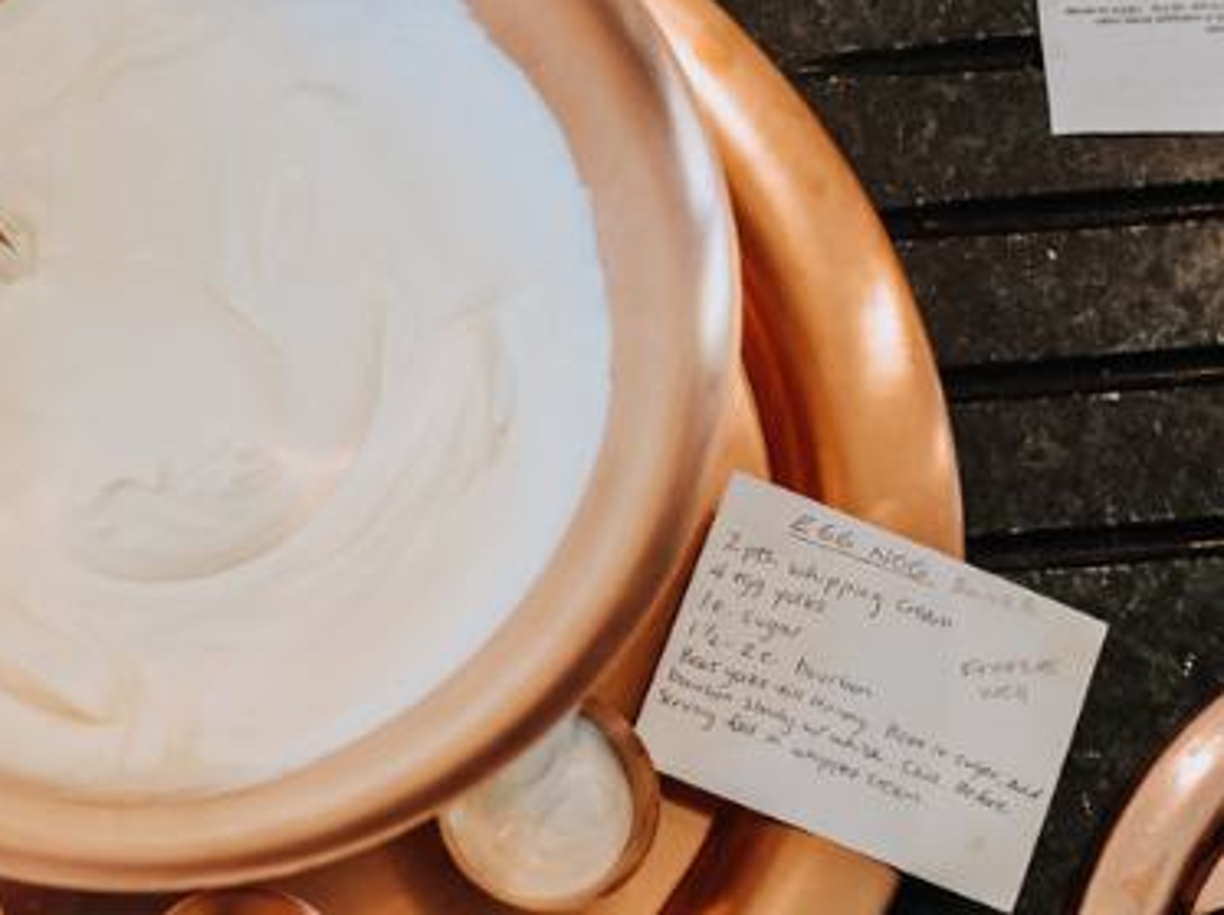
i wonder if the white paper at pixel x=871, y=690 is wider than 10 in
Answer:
No.
